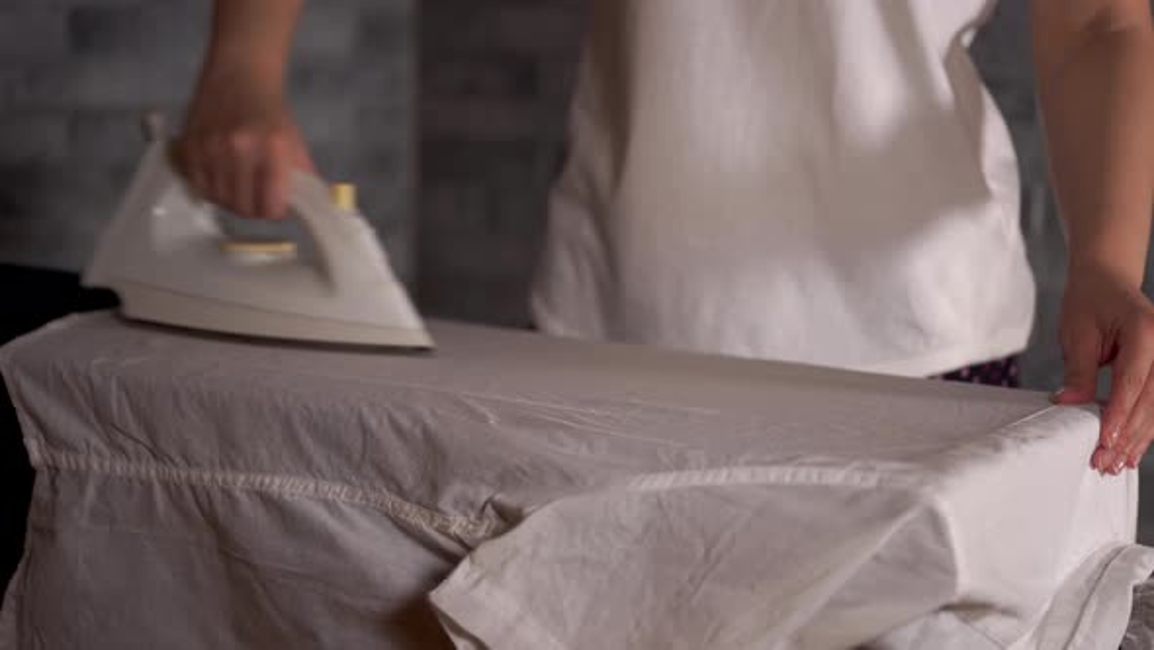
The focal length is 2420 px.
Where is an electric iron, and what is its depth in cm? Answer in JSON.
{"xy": [259, 273], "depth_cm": 192.2}
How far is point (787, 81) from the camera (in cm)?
202.5
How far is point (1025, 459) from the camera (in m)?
1.538
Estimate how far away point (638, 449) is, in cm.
157.5
